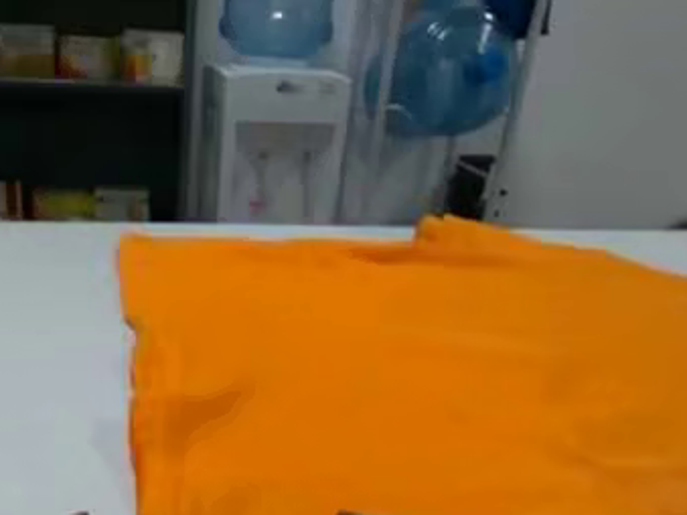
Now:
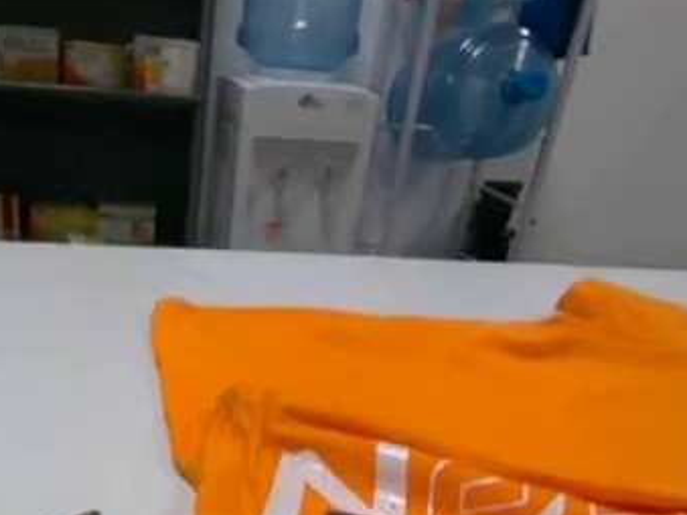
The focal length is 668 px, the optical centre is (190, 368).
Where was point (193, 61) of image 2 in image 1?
[179, 52]
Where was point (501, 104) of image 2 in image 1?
[465, 84]
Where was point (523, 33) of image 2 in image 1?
[487, 17]
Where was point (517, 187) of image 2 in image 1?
[489, 161]
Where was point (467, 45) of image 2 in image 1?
[433, 29]
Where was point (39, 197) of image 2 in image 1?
[40, 184]
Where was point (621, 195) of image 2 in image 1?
[591, 165]
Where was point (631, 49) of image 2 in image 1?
[595, 26]
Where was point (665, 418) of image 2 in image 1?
[518, 336]
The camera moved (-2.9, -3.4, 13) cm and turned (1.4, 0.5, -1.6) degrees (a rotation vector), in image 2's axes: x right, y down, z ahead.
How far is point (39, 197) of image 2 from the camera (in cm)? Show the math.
Same point in image 1: (40, 184)
Lens distortion: small
Corrected for the turn = (40, 184) rotated by (-1.4, -0.5, 1.6) degrees = (40, 197)
Parallax in x = 40 - 39 = 1 px, too small to triangulate
Estimated depth ≈ 175.8 cm
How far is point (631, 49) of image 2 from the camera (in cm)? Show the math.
Same point in image 1: (595, 26)
Lens distortion: small
Corrected for the turn = (595, 26) rotated by (-1.4, -0.5, 1.6) degrees = (591, 59)
Parallax in x = 591 - 631 = -40 px
Pixels from centre = 591 - 190 = 401 px
Depth = (focal length * move right - pixels from centre * move ahead) / parallax = (668 * (-2.9) - 401 * 13) / (-40) = (-1937.2 - 5213) / (-40) = -7150.2 / (-40) = 178.8 cm
